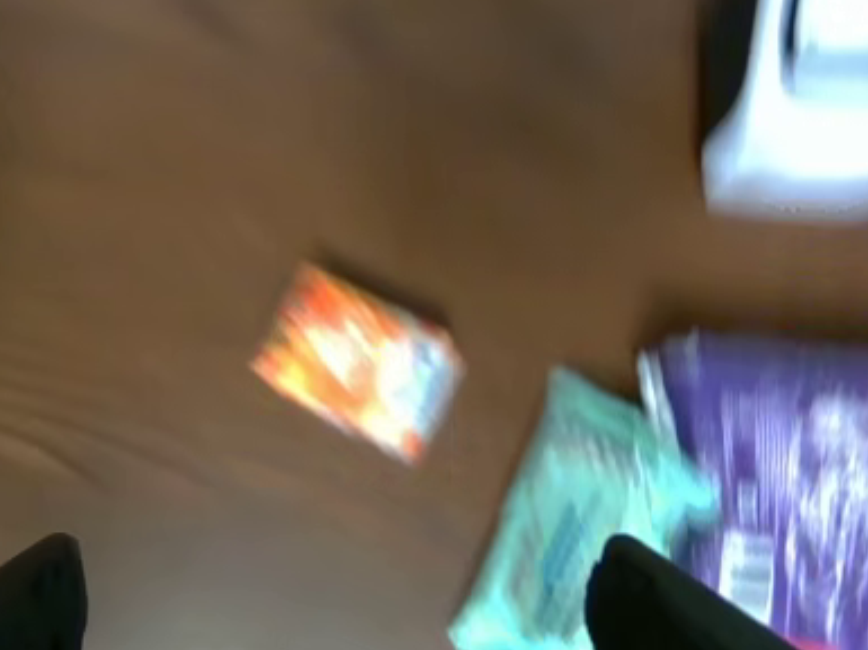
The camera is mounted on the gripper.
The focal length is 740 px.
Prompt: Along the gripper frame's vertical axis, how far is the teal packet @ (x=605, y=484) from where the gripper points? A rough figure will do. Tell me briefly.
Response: Shift 0.12 m down.

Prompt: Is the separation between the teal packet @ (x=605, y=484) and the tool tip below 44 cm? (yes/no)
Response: yes

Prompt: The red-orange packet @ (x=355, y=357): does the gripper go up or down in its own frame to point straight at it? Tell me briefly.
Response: The gripper should go down.

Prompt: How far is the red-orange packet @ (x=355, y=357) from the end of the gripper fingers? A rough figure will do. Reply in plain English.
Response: Straight-line range from the fingertips to the red-orange packet @ (x=355, y=357): 0.22 m.

